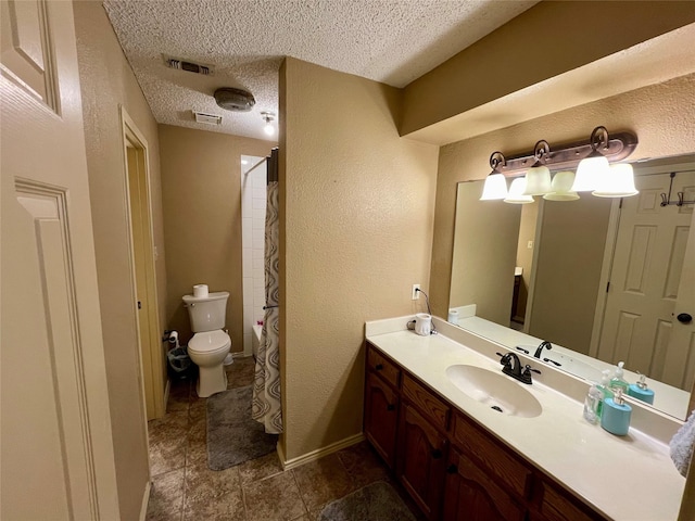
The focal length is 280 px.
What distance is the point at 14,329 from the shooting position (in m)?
0.35

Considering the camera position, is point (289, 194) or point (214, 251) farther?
point (214, 251)

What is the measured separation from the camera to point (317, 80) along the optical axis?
1.54m

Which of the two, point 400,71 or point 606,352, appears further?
point 400,71

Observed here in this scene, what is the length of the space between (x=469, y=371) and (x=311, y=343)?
3.06 feet

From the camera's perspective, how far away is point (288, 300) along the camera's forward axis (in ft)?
5.28

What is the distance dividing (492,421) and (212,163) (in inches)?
119

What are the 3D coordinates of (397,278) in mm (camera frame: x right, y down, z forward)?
(358, 127, 1966)

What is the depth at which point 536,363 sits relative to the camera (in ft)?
4.62

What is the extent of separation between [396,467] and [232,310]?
2.22 meters

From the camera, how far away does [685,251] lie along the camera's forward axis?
1.03m

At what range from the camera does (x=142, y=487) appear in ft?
4.83

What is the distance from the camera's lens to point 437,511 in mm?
1320

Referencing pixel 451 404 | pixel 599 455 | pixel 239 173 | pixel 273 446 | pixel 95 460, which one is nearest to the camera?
pixel 95 460

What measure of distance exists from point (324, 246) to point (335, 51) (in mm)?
1021

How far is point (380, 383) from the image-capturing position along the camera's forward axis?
1734 millimetres

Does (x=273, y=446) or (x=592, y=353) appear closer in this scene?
(x=592, y=353)

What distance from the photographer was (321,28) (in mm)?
1260

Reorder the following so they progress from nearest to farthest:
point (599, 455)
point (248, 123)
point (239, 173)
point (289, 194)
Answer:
1. point (599, 455)
2. point (289, 194)
3. point (248, 123)
4. point (239, 173)

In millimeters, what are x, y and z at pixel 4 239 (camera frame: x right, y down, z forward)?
(-420, -26, 340)

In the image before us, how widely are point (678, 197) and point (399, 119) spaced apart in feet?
4.49

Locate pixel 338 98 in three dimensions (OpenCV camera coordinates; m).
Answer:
(-0.05, -0.94, 1.61)

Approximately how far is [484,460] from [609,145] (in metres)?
1.38
